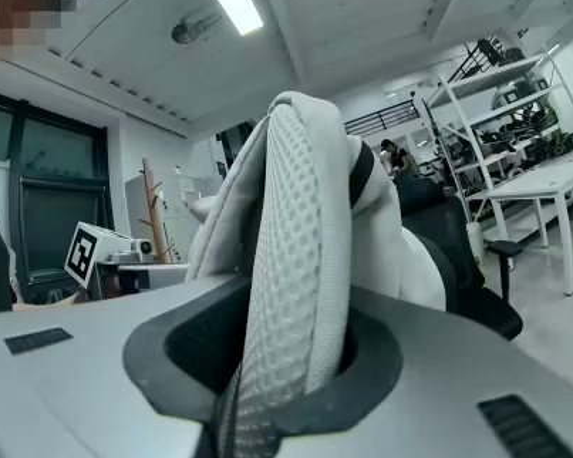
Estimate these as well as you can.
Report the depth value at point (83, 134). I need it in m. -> 1.61 m
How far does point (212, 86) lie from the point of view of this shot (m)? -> 2.14 m
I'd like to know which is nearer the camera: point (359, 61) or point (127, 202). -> point (127, 202)
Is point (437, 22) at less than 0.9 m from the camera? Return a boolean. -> false
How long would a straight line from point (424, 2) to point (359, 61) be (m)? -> 1.15 m
